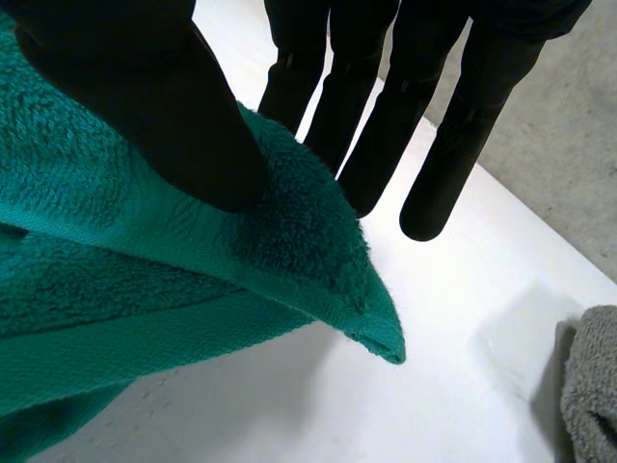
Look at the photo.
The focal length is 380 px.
Depth to the spot at pixel column 511, row 312, please. Answer in inches.
=> 12.5 inches
How far is the spot at pixel column 402, row 282 from where the picture was taken (inches)?
=> 10.6 inches
Of the spot at pixel column 518, row 174 and the spot at pixel column 206, row 395, which one is farther from the camera?
=> the spot at pixel column 518, row 174
What's the z-distance of the spot at pixel column 499, row 332 from the camera (inches)?
=> 11.3 inches
How far is the spot at pixel column 206, row 395 located from the spot at pixel column 499, row 332 (inches)?
=> 9.1 inches
The spot at pixel column 61, row 245: more than 6 inches from the lens or not?
=> nope
Depth of the spot at pixel column 454, row 315 from the viewer (inches)?
=> 10.7 inches
